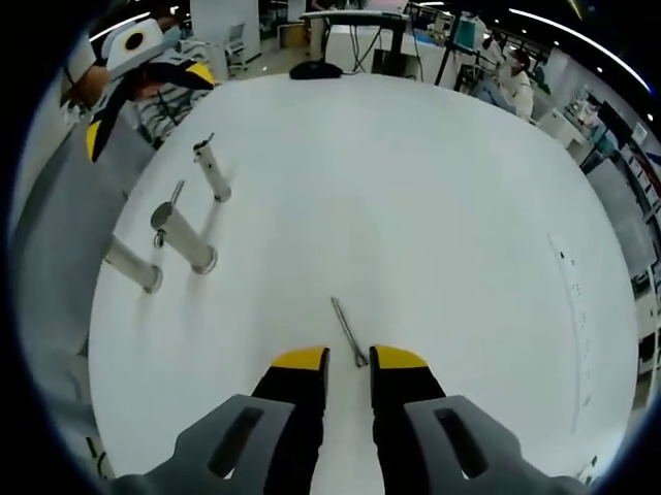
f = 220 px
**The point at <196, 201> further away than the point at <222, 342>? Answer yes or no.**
Yes.

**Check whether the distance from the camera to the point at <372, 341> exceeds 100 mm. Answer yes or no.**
Yes.

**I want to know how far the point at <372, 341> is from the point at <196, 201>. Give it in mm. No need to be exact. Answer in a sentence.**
My estimate is 205 mm.

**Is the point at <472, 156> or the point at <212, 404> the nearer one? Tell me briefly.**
The point at <212, 404>.

